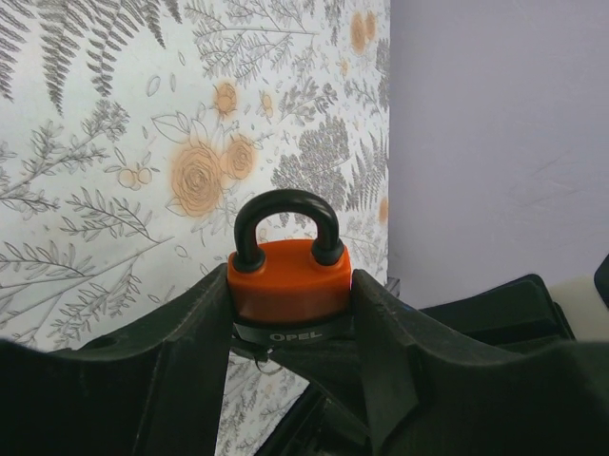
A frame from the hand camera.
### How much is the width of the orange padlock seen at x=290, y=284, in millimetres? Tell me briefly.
The real-world width of the orange padlock seen at x=290, y=284 is close to 41 millimetres.

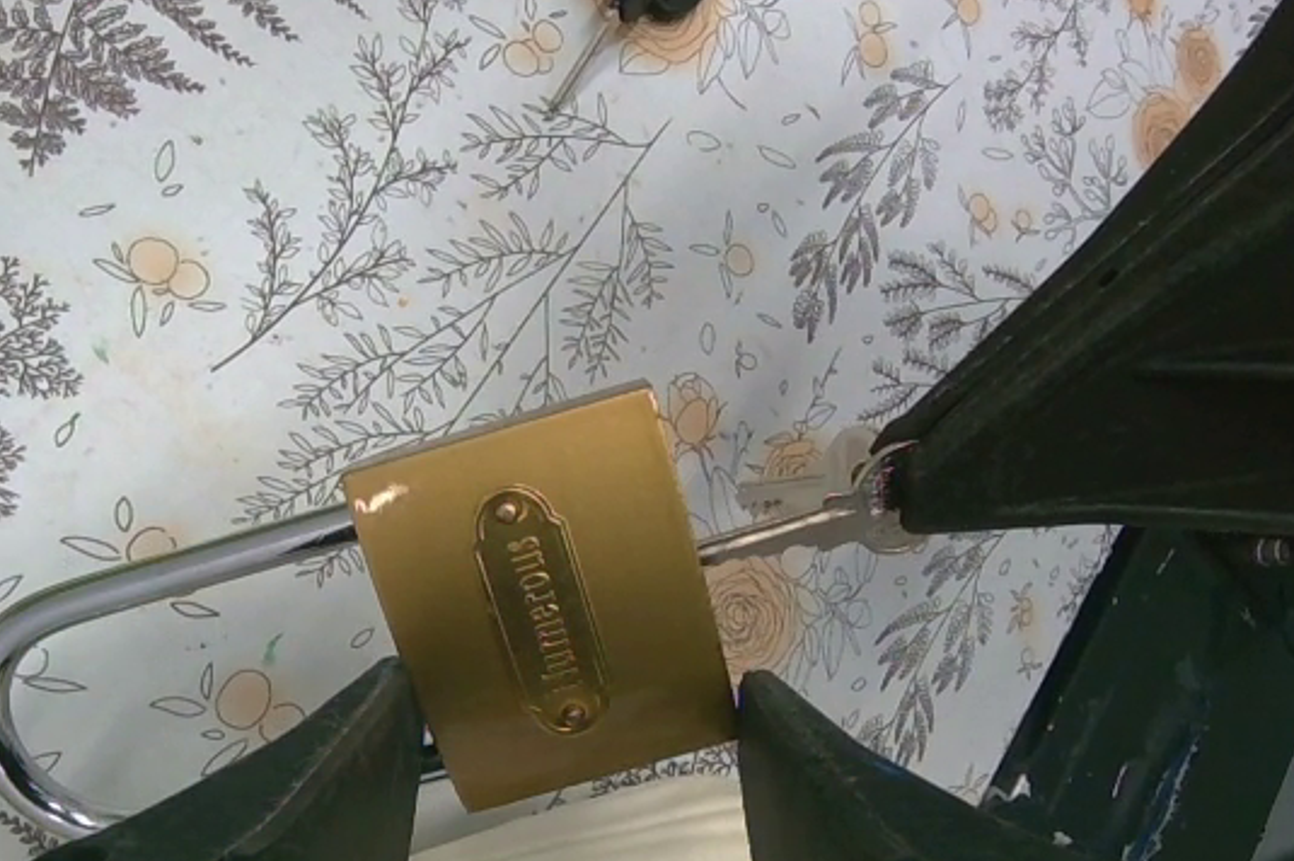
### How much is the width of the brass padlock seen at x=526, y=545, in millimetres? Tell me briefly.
The real-world width of the brass padlock seen at x=526, y=545 is close to 45 millimetres.

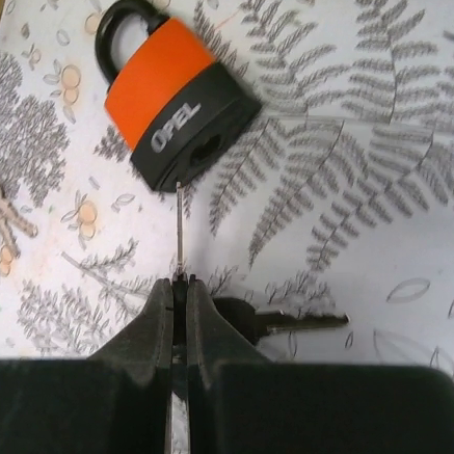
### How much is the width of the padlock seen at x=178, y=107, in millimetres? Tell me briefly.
The real-world width of the padlock seen at x=178, y=107 is close to 41 millimetres.

